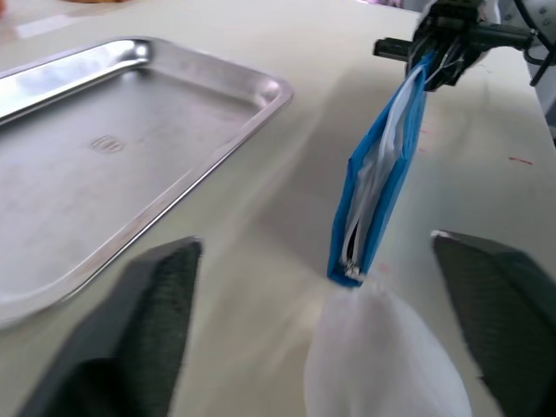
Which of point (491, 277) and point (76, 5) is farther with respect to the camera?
point (76, 5)

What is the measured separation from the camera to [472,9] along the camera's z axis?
0.276 m

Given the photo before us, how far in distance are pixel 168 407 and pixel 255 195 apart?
0.188 metres

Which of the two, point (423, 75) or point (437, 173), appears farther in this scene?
point (437, 173)

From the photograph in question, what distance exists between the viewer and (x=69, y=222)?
220 millimetres

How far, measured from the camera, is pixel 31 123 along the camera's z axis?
0.969ft

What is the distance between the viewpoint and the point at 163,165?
0.883 ft

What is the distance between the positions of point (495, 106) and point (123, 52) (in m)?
0.404

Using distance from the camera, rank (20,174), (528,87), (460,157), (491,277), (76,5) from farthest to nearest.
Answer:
(76,5) → (528,87) → (460,157) → (20,174) → (491,277)

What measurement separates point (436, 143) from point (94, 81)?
0.332 metres

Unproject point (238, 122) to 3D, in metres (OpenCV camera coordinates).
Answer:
(-0.035, -0.076, 0.322)

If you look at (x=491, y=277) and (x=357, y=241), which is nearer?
(x=491, y=277)

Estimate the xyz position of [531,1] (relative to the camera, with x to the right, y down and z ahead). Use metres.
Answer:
(0.232, -0.190, 0.326)

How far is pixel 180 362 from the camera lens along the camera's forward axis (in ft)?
0.270

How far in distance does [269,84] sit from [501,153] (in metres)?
0.223

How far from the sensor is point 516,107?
40.4 centimetres

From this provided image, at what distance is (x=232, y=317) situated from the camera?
185mm

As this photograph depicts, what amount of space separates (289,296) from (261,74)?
0.745 ft

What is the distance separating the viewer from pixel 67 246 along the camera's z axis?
0.675 ft

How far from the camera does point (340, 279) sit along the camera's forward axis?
7.77 inches

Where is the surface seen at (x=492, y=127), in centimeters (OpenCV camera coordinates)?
(21.9, -8.3, 36.4)

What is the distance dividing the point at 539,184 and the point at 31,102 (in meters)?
0.429

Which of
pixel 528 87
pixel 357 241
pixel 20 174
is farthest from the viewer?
pixel 528 87
